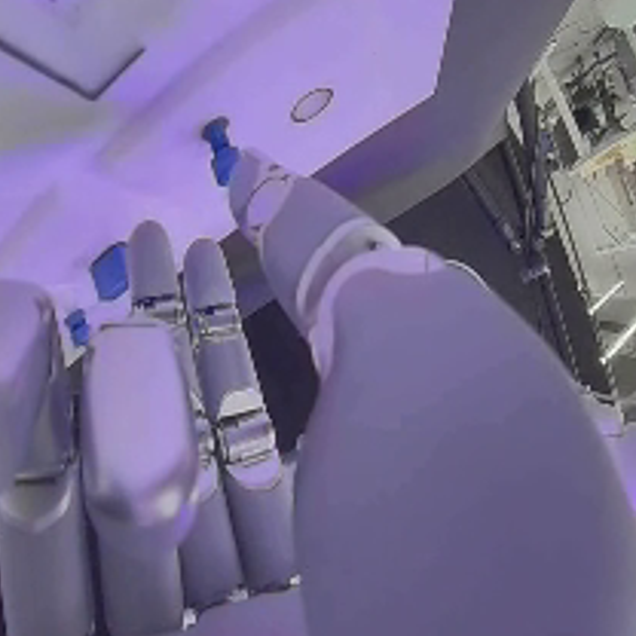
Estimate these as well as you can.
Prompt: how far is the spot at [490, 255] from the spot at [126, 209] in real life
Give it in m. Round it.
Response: Around 0.66 metres, point to point.

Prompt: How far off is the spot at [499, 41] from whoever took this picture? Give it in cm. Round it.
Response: Roughly 25 centimetres.

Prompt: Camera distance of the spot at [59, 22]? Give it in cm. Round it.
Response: Somewhere near 7 centimetres.

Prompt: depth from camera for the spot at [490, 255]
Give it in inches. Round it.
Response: Depth: 28 inches.

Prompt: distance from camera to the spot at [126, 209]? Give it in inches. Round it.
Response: Somewhere near 7 inches.

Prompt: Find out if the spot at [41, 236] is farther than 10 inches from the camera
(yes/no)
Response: no

